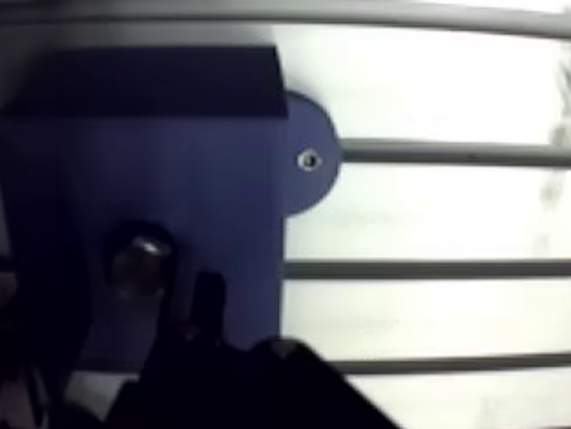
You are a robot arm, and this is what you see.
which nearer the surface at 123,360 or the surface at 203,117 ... The surface at 203,117.
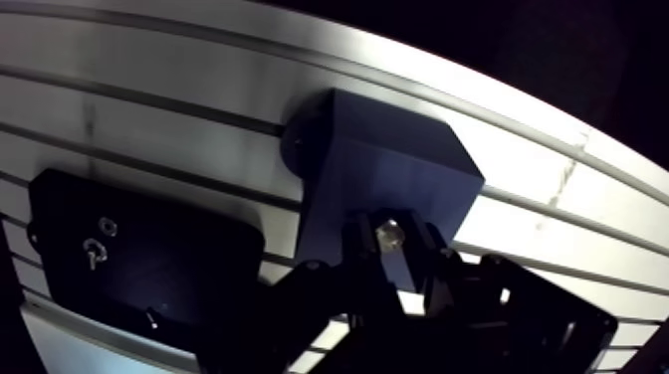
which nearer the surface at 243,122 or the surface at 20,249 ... The surface at 243,122.
